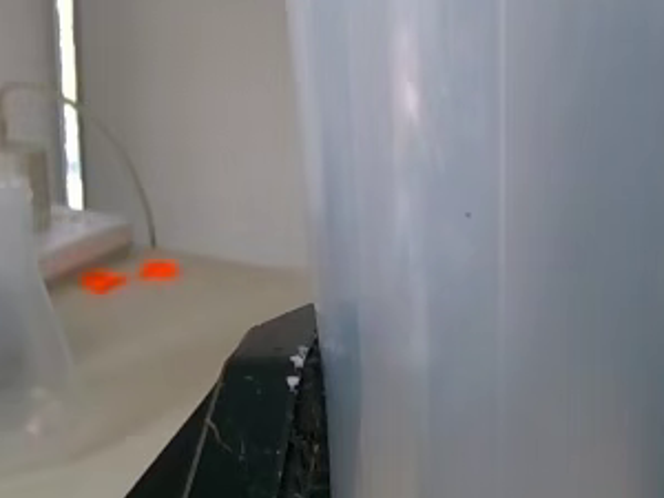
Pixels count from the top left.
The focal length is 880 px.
What is the depth value of the spot located at (x=507, y=173) (cm)? Return JSON.

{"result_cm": 6.7}

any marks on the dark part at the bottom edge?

small white specks and scuffs

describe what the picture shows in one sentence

A large translucent, pale bluish object fills the right side next to a dark gripper part, with a blurry light surface, two small orange items and a thin curved cable in the background on the left.

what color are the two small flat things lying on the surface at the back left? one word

Orange

Checking: how far is the point at (x=357, y=401) from my camera right now (cm)? Return JSON.

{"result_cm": 8.0}

